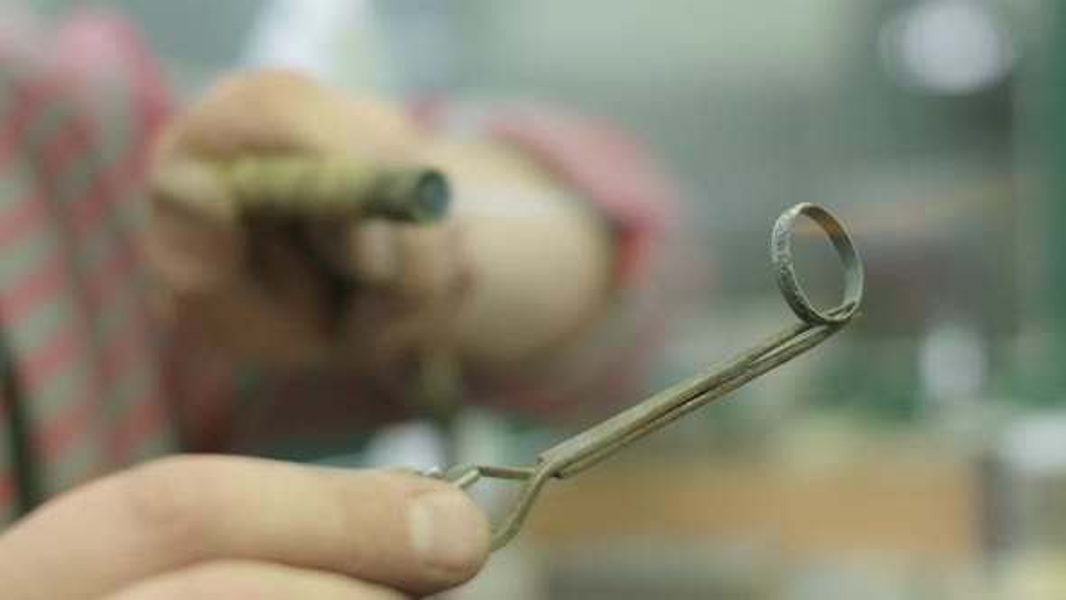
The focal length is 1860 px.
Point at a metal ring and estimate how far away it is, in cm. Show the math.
Location: (788, 270)
Edge pixels: (794, 206), (837, 322)
Size in pixels = √((837 − 794)² + (322 − 206)²) = 124 px
Physical size ≈ 2.3 cm
Depth = focal length × physical size ÷ size in pixels = 1860 × 2.3 ÷ 124 = 34.5 cm
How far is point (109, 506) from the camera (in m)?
0.347
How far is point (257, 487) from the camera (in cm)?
35.2
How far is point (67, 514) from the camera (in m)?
0.346
